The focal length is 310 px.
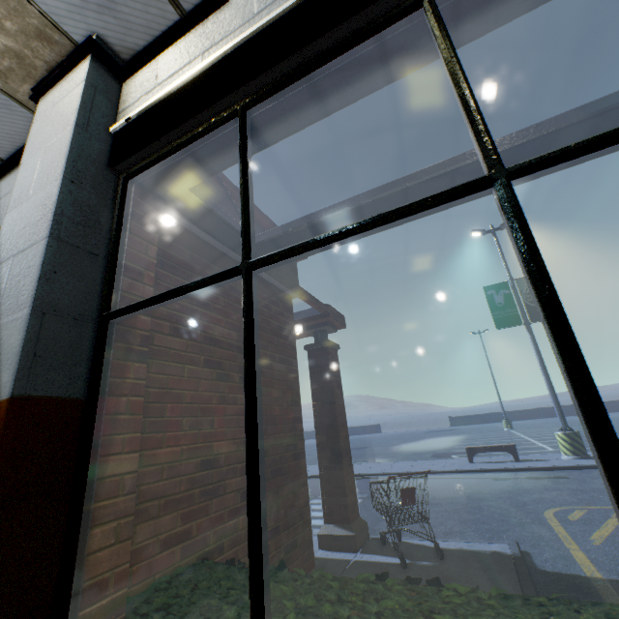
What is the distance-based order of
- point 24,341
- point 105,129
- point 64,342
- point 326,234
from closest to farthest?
1. point 326,234
2. point 24,341
3. point 64,342
4. point 105,129

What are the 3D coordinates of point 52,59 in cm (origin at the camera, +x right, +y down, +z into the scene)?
(-213, -207, 256)

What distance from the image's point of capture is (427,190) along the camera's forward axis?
9.19 feet

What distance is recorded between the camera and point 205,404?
2.86 metres

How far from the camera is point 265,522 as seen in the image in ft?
3.81

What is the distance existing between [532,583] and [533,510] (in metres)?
3.68

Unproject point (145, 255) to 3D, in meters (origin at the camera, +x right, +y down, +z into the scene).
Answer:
(-1.24, -0.41, 2.35)

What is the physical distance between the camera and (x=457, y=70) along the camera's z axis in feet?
4.18

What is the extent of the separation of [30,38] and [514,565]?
7559 mm

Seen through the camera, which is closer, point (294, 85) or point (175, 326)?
point (294, 85)

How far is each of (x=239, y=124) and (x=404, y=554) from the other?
235 inches

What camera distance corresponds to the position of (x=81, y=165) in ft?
6.75

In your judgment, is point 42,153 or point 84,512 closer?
point 84,512

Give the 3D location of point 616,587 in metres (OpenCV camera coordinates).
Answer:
(3.57, 3.23, 3.60)

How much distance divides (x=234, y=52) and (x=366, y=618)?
2.92m

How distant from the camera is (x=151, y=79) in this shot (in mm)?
2342

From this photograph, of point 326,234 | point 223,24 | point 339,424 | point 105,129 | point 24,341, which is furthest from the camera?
point 339,424

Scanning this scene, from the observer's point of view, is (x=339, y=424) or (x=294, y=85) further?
(x=339, y=424)

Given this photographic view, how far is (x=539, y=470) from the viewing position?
1021 centimetres

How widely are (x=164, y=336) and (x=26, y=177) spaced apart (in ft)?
4.84

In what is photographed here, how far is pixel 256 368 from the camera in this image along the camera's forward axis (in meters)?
1.35

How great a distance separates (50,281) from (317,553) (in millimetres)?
5642

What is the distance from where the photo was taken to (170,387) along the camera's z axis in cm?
256
